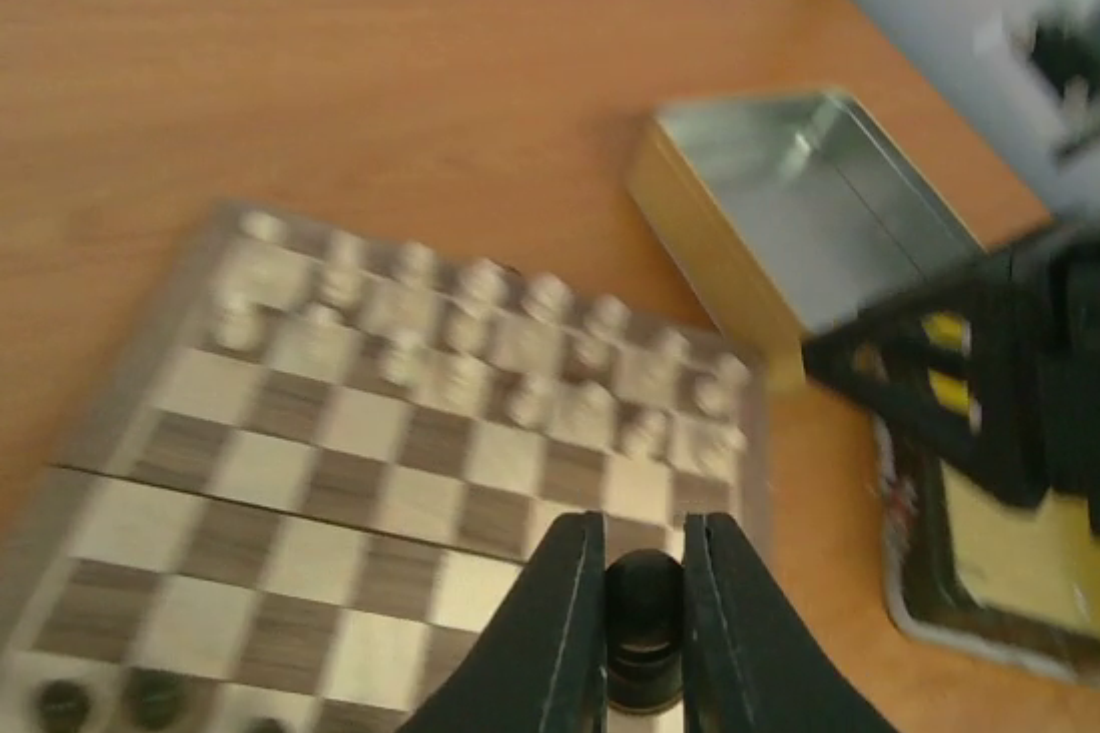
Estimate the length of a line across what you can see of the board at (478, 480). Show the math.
Physical size ≈ 29.4 cm
Edge pixels: (43, 480), (766, 480)
Size in pixels = 766 − 43 = 723 px
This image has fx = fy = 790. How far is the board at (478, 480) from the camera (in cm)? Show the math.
Depth = focal length × physical size ÷ size in pixels = 790 × 29.4 ÷ 723 = 32.1 cm
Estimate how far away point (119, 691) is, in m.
0.25
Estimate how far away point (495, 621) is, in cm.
6.5
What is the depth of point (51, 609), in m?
0.25
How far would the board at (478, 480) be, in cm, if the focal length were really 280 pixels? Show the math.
Depth = focal length × physical size ÷ size in pixels = 280 × 29.4 ÷ 723 = 11.4 cm
